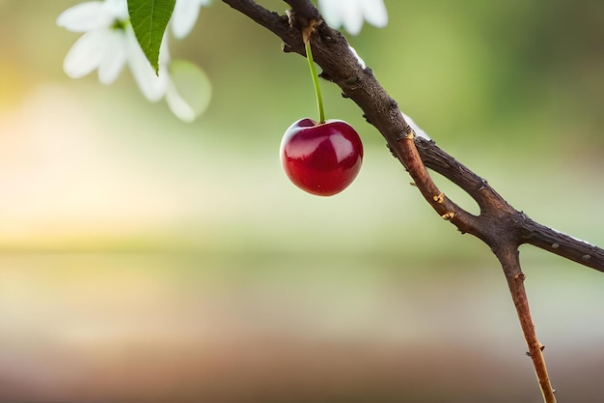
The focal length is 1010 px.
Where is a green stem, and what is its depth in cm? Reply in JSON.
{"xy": [315, 82], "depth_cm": 28.0}
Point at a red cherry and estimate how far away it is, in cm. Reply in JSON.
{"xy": [321, 156], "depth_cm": 29.8}
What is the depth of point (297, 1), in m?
0.243
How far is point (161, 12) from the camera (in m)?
0.254
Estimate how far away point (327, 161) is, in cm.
29.8
